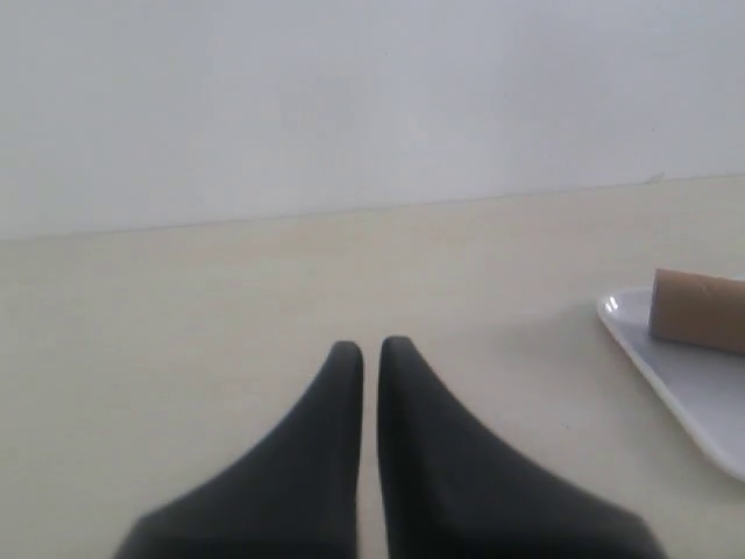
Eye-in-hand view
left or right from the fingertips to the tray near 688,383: Right
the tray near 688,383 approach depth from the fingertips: 0.234 m
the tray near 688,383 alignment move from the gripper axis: Right 0.213 m, down 0.147 m
